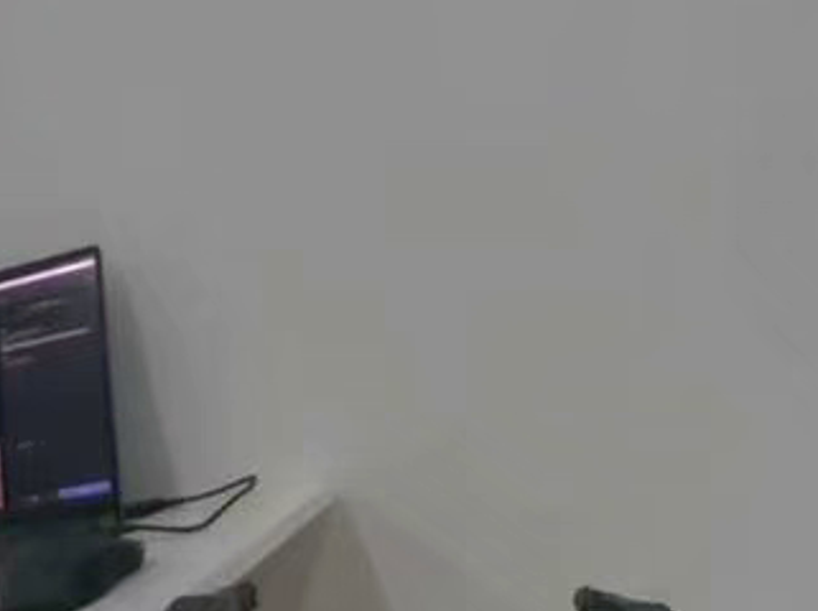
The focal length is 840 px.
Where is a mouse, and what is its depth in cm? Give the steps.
Pixel: (64, 571)
Opposite edges: (2, 582), (127, 576)
Size in pixels = √((127 - 2)² + (582 - 576)²) = 125 px
Real size ≈ 7.2 cm
Depth = focal length · real size / size in pixels = 840 · 7.2 / 125 = 48.4 cm
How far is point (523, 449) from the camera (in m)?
0.703
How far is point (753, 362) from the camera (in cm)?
65.3
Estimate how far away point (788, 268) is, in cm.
63.9
